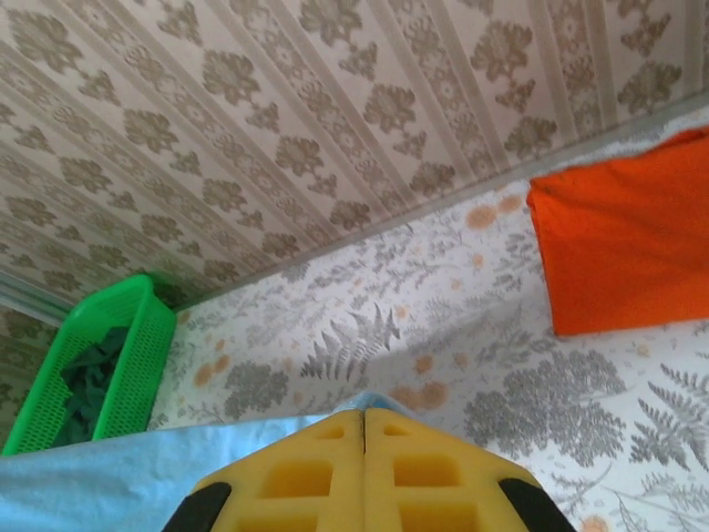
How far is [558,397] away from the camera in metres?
0.414

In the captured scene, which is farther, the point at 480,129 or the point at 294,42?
the point at 480,129

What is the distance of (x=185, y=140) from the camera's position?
0.571 meters

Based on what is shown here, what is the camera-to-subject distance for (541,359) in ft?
1.446

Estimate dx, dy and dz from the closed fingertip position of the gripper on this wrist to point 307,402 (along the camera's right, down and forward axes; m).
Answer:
(-0.067, 0.144, 0.473)

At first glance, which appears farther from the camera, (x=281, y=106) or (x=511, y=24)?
(x=281, y=106)

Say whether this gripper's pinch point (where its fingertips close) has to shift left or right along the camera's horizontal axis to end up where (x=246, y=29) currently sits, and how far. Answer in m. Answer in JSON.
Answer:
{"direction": "left", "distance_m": 0.120}

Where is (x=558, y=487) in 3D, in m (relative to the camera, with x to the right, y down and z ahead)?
(0.177, 0.195, 0.376)

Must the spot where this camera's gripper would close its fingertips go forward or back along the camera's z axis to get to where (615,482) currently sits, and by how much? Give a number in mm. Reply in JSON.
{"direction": "forward", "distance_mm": 265}

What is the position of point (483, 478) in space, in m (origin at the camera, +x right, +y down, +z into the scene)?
(0.018, 0.031, 0.063)

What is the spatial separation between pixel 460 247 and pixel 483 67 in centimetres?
21.8

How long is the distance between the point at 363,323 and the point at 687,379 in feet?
1.157

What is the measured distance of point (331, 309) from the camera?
2.070 ft

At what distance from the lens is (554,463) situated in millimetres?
388

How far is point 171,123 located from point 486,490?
594 mm

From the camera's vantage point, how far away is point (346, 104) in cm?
53.2

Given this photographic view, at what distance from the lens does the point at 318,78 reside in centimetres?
50.4

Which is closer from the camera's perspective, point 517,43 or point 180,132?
point 517,43

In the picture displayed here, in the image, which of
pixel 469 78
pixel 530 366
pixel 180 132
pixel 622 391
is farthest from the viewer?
pixel 180 132

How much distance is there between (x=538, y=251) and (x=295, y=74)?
35.1 cm

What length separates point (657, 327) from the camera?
40.1 cm

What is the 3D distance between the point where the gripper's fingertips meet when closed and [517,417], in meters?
0.384

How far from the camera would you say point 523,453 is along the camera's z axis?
1.329ft

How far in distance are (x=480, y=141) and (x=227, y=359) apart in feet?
1.650

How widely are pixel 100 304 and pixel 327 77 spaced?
2.126 ft

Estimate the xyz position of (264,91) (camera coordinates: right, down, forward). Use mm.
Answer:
(-112, -209, 516)

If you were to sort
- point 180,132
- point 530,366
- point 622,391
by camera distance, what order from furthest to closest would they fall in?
point 180,132 → point 530,366 → point 622,391
